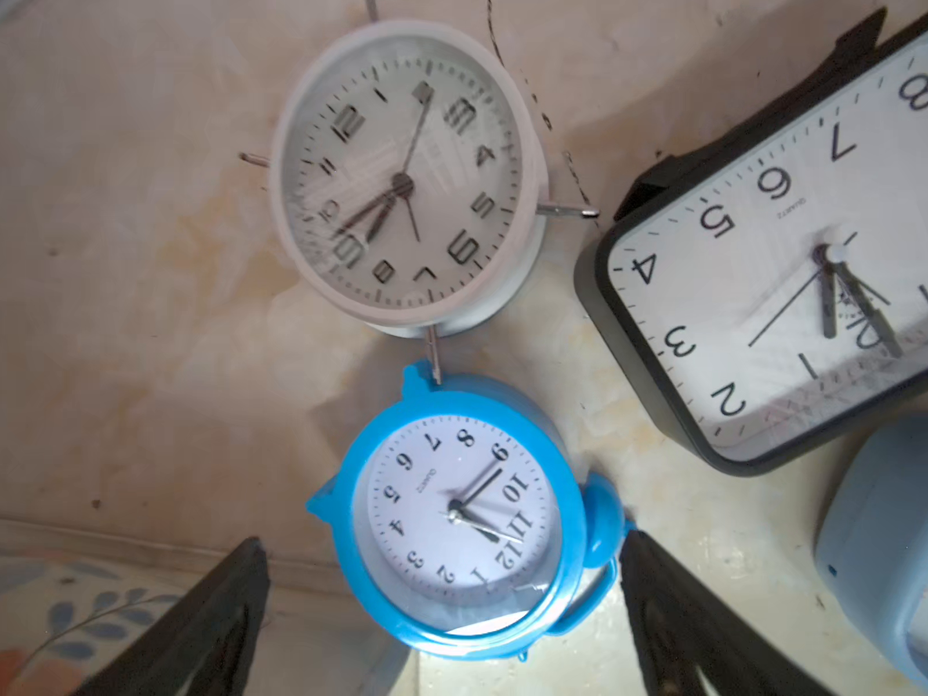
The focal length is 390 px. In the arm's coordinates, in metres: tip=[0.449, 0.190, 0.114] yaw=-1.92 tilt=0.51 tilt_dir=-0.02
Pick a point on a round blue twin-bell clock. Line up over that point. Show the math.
Round blue twin-bell clock: at (466, 530)
Spot straight below the gripper: (471, 472)
Error right in the image ≈ -0.002 m
Error up in the image ≈ -0.024 m
Image right, in the arm's axes = (cos(yaw), sin(yaw)) = (cos(-1.92), sin(-1.92)) = (-0.342, -0.940)
Image up, in the arm's axes = (-sin(yaw), cos(yaw)) = (0.940, -0.342)
Move = error right × image right + error up × image up = -0.002 × (-0.342, -0.940) + (-0.024) × (0.940, -0.342) = (-0.022, 0.010) m
Goal = tip + move = (0.449, 0.190) + (-0.022, 0.010) = (0.427, 0.200) m
Distance to move = √((-0.022)² + 0.010²) = 0.024 m
Already lined up (within 0.02 m)? 0.024 ≥ 0.02, so no
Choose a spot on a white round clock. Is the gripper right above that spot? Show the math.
White round clock: at (408, 174)
Spot straight below the gripper: (471, 472)
Error right in the image ≈ -0.023 m
Error up in the image ≈ 0.113 m
Image right, in the arm's axes = (cos(yaw), sin(yaw)) = (cos(-1.92), sin(-1.92)) = (-0.342, -0.940)
Image up, in the arm's axes = (-sin(yaw), cos(yaw)) = (0.940, -0.342)
Move = error right × image right + error up × image up = -0.023 × (-0.342, -0.940) + 0.113 × (0.940, -0.342) = (0.114, -0.017) m
Goal = tip + move = (0.449, 0.190) + (0.114, -0.017) = (0.563, 0.173) m
Distance to move = √(0.114² + (-0.017)²) = 0.115 m
Lined up (within 0.02 m)? 0.115 ≥ 0.02, so no
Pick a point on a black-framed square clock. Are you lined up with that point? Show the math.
Black-framed square clock: at (806, 252)
Spot straight below the gripper: (471, 472)
Error right in the image ≈ 0.121 m
Error up in the image ≈ 0.082 m
Image right, in the arm's axes = (cos(yaw), sin(yaw)) = (cos(-1.92), sin(-1.92)) = (-0.342, -0.940)
Image up, in the arm's axes = (-sin(yaw), cos(yaw)) = (0.940, -0.342)
Move = error right × image right + error up × image up = 0.121 × (-0.342, -0.940) + 0.082 × (0.940, -0.342) = (0.036, -0.142) m
Goal = tip + move = (0.449, 0.190) + (0.036, -0.142) = (0.485, 0.048) m
Distance to move = √(0.036² + (-0.142)²) = 0.146 m
Lined up (within 0.02 m)? 0.146 ≥ 0.02, so no
